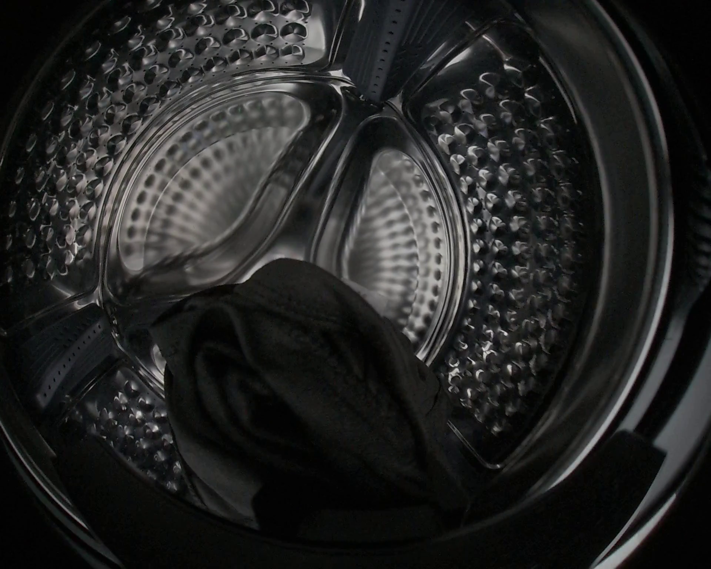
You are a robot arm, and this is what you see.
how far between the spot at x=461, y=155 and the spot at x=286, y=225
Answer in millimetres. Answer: 216
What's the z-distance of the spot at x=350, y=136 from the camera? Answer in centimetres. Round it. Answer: 18
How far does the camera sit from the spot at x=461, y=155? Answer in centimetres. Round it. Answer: 18
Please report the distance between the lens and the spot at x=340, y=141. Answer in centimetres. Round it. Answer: 18
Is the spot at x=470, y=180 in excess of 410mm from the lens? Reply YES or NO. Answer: NO
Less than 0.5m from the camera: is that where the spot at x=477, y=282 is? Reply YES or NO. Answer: YES
